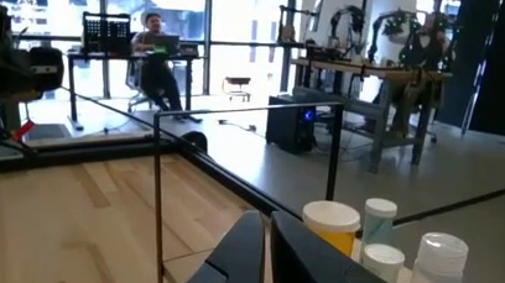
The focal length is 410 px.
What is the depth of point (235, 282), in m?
0.067
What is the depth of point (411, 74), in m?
3.506
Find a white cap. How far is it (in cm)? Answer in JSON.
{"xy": [331, 216], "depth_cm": 31.8}
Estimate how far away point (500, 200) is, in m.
2.984
